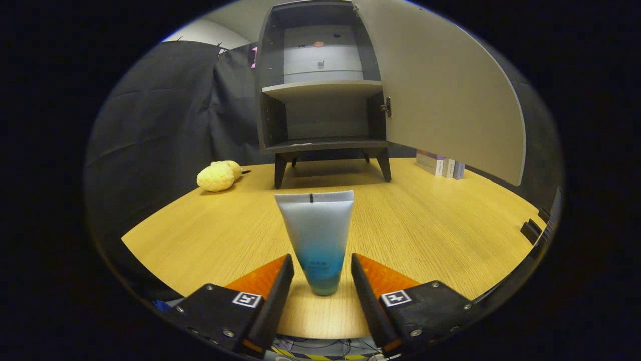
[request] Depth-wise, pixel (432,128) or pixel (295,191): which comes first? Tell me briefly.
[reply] Pixel (432,128) is nearer.
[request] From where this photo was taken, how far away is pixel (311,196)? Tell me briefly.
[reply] 86 mm.
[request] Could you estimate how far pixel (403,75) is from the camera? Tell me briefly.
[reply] That's 208 mm.
